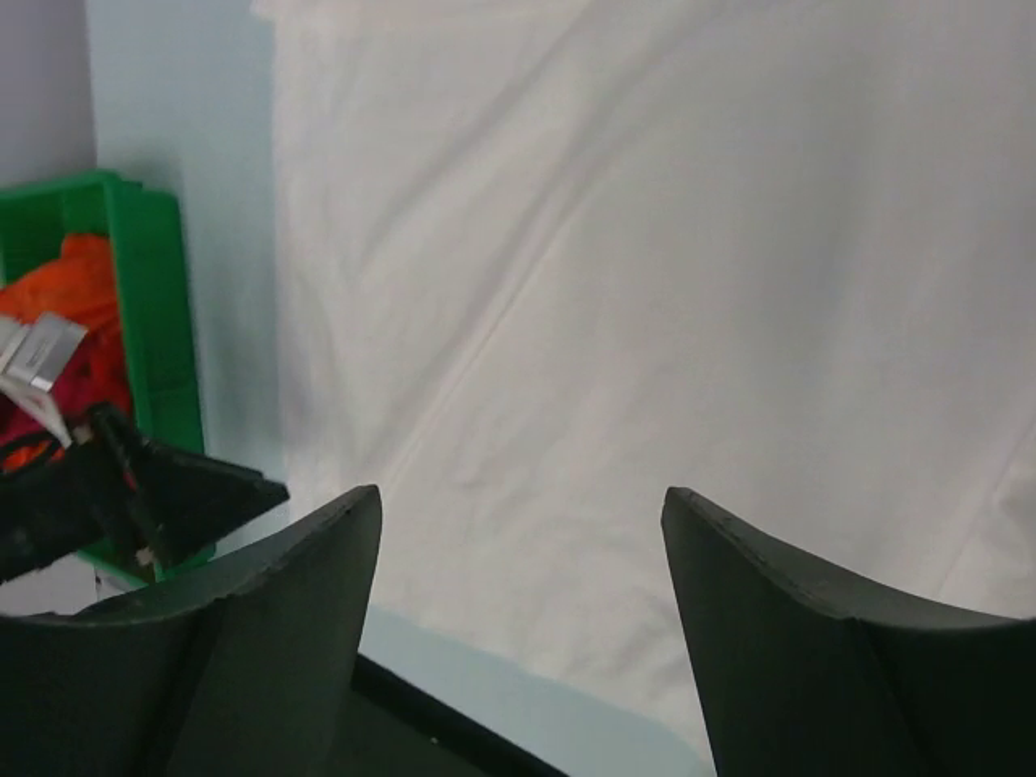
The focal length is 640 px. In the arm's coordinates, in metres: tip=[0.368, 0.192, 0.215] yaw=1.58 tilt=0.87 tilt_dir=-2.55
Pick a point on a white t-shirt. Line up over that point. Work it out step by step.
White t-shirt: at (648, 292)
Where the gripper would land: (732, 360)
Offset right in the image ≈ -0.046 m
Offset up in the image ≈ 0.033 m
Image right, in the arm's axes = (cos(yaw), sin(yaw)) = (cos(1.58), sin(1.58)) = (-0.009, 1.000)
Image up, in the arm's axes = (-sin(yaw), cos(yaw)) = (-1.000, -0.009)
Move = offset right × image right + offset up × image up = -0.046 × (-0.009, 1.000) + 0.033 × (-1.000, -0.009) = (-0.033, -0.046) m
Target = tip + move = (0.368, 0.192) + (-0.033, -0.046) = (0.335, 0.146) m
Distance to move = √((-0.033)² + (-0.046)²) = 0.057 m
Lined up to begin with (within 0.02 m)? 0.057 ≥ 0.02, so no
